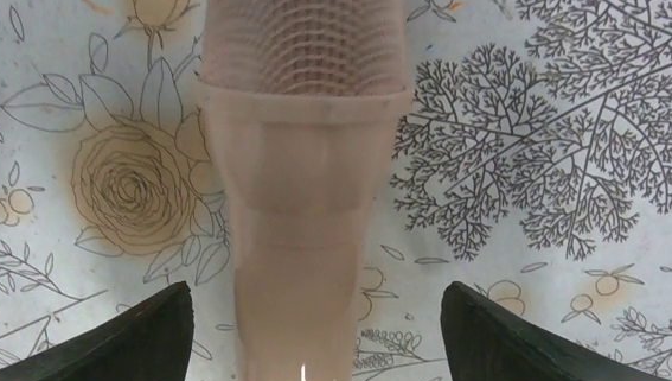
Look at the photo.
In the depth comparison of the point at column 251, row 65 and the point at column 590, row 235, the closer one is the point at column 251, row 65.
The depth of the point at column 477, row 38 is 140mm.
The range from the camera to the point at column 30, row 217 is 160mm.
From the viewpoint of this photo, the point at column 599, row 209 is 149mm away.
